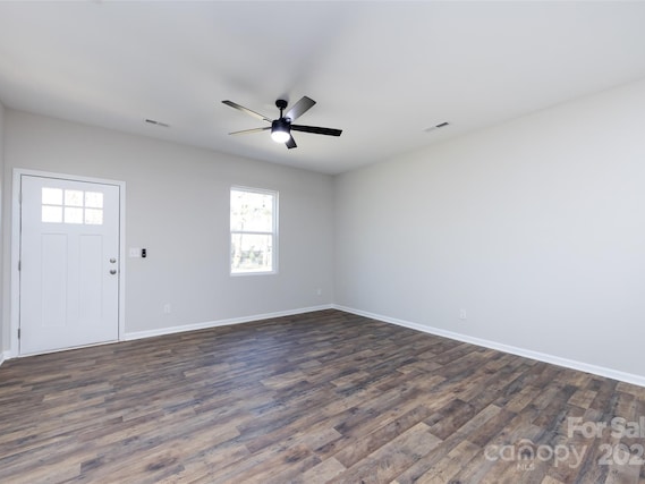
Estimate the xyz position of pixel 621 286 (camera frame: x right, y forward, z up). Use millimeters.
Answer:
(2846, 2840, -420)

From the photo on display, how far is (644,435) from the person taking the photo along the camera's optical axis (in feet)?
6.54

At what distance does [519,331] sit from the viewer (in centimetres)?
351

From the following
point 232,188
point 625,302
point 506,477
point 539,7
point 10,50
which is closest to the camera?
point 506,477

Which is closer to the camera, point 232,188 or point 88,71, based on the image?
point 88,71

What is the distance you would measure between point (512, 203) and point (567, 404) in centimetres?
216

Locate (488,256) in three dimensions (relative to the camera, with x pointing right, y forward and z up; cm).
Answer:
(212, 383, -19)

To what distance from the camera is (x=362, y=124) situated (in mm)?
3706

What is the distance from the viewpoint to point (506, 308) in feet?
12.0

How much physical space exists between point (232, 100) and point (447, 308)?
3.82 metres

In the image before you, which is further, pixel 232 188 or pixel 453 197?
pixel 232 188

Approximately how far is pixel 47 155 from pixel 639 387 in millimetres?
6631

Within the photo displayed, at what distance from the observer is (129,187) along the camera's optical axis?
405cm

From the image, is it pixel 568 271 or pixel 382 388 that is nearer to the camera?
pixel 382 388

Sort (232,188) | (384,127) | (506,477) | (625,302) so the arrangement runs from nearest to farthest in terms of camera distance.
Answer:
(506,477) < (625,302) < (384,127) < (232,188)

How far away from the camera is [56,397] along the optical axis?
8.13ft

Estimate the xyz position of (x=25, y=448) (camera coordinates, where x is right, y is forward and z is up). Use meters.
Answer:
(-1.84, 1.84, -1.28)

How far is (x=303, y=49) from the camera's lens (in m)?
2.34

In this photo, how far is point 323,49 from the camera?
7.68 ft

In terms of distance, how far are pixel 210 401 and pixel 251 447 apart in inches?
28.1

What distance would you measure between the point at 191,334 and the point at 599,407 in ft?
14.6

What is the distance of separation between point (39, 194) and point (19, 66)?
1.51 meters

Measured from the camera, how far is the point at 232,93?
9.78ft
